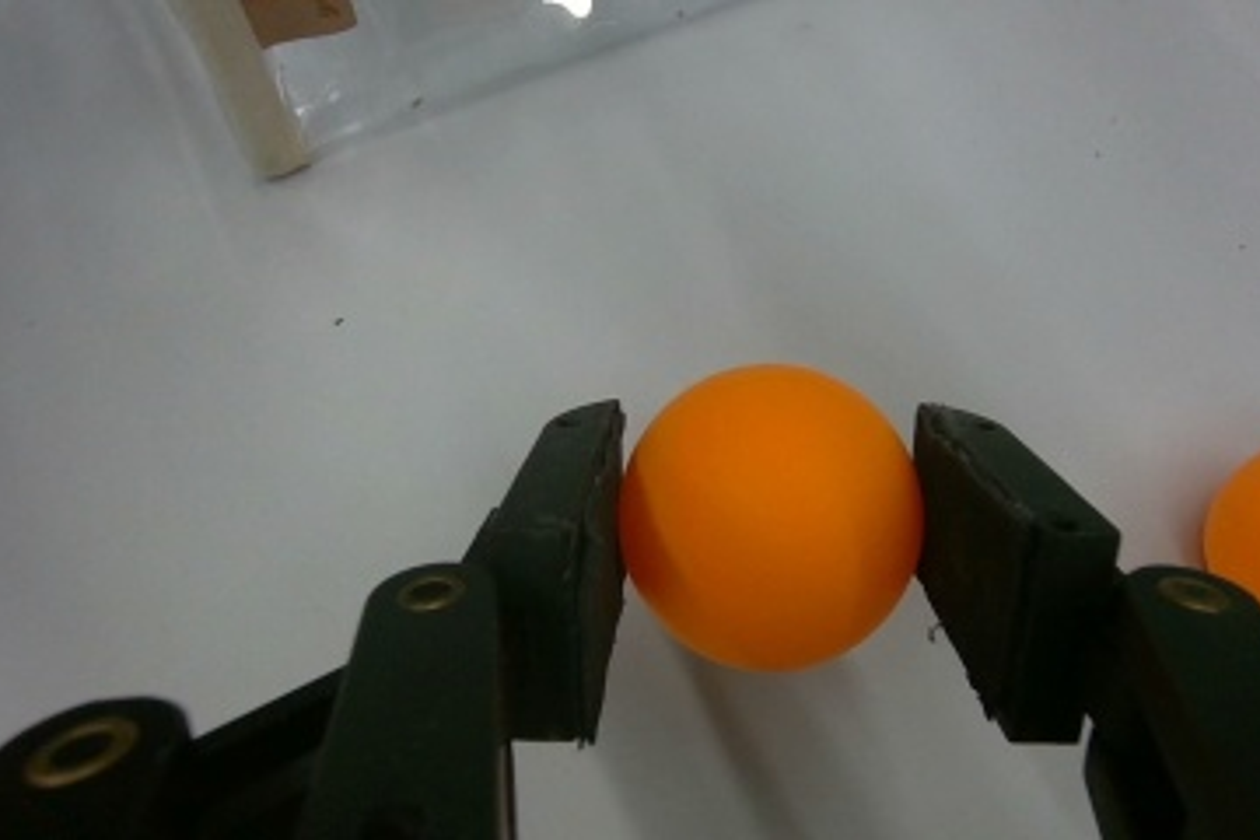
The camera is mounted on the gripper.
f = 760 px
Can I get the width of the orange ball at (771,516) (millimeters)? Probably around 33 millimeters.
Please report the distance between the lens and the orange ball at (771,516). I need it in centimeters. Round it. Approximately 7 centimeters.
